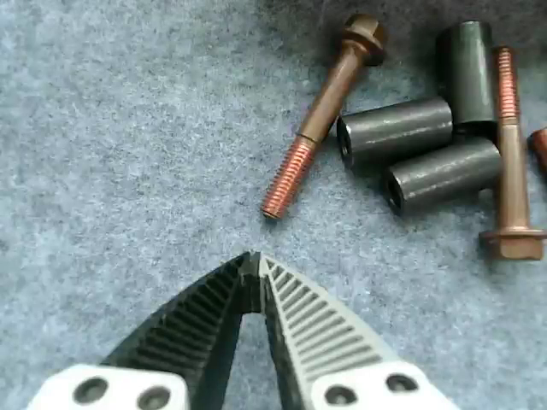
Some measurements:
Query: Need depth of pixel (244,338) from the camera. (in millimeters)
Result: Roughly 122 millimeters.
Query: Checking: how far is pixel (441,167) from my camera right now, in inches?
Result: 4.6 inches or so.
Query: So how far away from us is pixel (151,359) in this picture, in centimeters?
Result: Looks like 8.1 centimeters.
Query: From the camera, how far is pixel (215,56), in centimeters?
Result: It's roughly 12.8 centimeters from the lens.
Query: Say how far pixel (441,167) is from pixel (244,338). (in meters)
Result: I get 0.080 meters.
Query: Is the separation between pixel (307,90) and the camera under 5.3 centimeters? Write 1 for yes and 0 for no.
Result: 0
